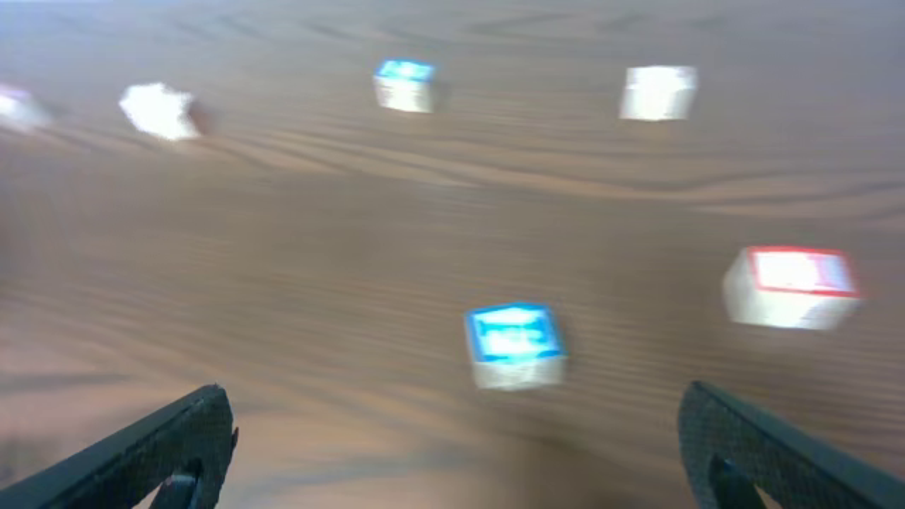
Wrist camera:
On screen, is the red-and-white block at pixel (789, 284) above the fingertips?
Yes.
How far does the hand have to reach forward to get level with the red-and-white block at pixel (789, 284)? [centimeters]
~12.4cm.
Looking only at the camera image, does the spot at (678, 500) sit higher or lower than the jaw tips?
Lower.
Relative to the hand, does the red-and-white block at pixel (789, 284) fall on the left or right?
Right.
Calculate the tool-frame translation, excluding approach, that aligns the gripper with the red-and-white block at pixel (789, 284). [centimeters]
Right 16.5cm; down 3.5cm.
